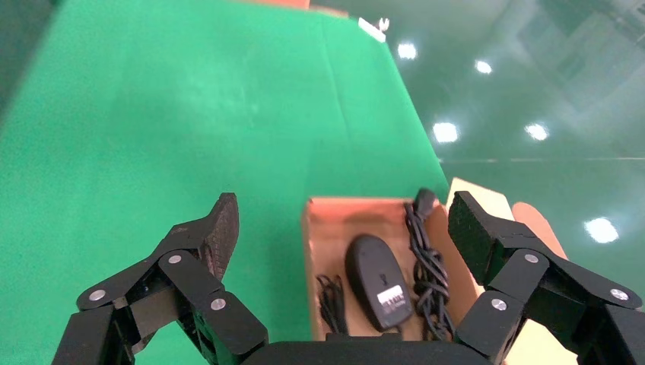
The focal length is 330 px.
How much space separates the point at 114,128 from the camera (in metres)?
0.43

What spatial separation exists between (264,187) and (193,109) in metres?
0.17

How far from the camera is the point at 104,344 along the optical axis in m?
0.07

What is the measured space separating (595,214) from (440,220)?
15.47 inches

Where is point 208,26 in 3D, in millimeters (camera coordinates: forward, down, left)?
(601, -292, 213)

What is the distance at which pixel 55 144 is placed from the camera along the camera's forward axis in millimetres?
396

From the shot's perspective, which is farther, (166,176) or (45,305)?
(166,176)

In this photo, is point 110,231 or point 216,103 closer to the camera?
point 110,231

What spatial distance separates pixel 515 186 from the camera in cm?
58.6

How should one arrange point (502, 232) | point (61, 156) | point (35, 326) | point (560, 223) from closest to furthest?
1. point (502, 232)
2. point (35, 326)
3. point (61, 156)
4. point (560, 223)

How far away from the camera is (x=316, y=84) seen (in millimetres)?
583

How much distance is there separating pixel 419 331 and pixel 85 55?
0.60 meters

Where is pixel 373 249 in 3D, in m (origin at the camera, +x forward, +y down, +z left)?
(0.378, 0.073, -0.056)

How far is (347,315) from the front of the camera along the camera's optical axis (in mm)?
362

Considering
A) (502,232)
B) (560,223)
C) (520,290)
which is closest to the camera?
(520,290)

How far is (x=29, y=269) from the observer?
0.32 meters

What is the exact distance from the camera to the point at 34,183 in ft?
1.19

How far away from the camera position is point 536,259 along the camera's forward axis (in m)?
0.10

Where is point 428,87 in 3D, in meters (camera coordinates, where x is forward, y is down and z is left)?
(0.695, -0.206, -0.218)

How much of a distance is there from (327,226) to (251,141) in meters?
0.17

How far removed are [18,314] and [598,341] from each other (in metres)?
0.41

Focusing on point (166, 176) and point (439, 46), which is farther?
point (439, 46)

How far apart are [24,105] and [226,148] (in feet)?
0.83
